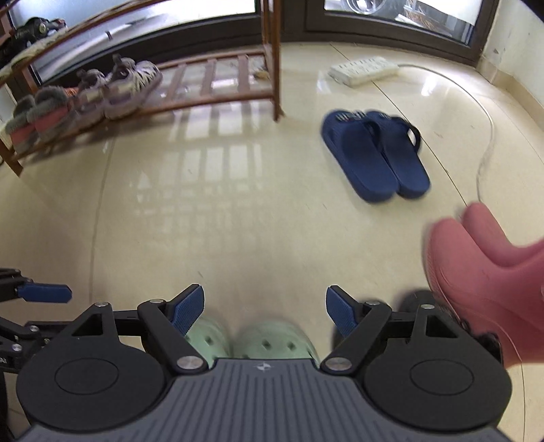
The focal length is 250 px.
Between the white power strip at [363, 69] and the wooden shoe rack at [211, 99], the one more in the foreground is the wooden shoe rack.
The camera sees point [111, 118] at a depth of 36.4 cm.
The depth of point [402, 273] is 28.4 cm.
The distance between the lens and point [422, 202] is 33.6 cm.
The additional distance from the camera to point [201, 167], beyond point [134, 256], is 7.1 cm.
